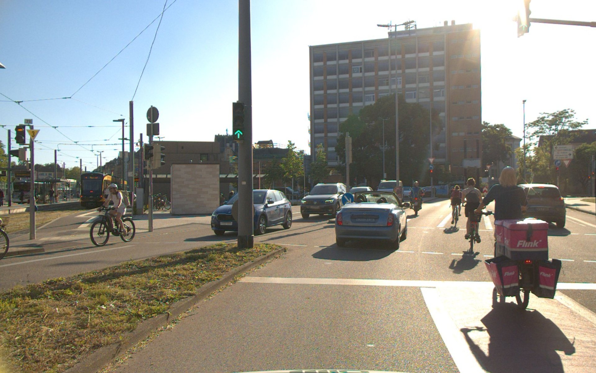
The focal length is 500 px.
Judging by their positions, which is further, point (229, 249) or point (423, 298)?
point (229, 249)

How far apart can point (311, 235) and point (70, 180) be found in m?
72.8

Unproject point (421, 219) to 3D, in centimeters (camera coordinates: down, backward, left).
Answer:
(158, -2310, -548)

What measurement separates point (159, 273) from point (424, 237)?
9871 mm

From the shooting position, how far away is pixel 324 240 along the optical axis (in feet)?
47.4

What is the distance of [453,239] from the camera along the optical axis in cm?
1492

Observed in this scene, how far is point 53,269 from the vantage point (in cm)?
947

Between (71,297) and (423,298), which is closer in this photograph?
(71,297)

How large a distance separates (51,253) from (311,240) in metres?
6.90

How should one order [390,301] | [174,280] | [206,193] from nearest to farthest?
[390,301]
[174,280]
[206,193]

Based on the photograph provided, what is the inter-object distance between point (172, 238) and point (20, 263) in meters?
5.83

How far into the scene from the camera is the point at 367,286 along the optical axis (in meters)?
7.72

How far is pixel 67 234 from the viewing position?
693 inches

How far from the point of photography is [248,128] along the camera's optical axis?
1131cm

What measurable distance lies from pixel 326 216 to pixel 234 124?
51.1ft

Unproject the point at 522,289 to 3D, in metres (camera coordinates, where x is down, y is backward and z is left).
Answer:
(1.33, -6.64, -2.92)

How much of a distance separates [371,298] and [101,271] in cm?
438

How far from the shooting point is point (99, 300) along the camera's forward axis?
596cm

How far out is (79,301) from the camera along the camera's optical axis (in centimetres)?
601

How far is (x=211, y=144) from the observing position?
6688 cm

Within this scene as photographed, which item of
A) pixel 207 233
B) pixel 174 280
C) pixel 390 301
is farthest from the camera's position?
pixel 207 233

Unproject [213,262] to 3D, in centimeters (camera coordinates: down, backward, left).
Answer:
(139, -926, 166)

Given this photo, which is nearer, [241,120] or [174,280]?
[174,280]
